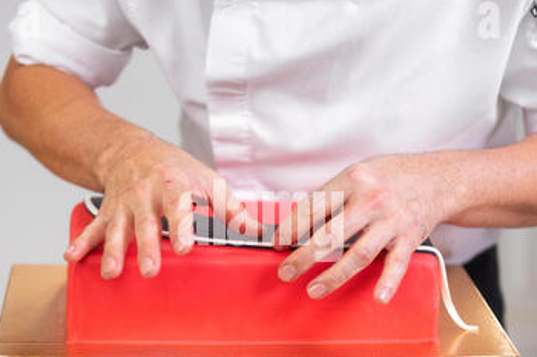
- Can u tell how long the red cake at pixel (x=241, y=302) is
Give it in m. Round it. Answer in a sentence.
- I'd say 0.28m.
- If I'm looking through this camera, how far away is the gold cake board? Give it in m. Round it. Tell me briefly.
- Roughly 1.06m from the viewpoint.
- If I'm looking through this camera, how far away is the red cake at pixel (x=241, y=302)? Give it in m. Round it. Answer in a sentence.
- I'd estimate 1.08m.
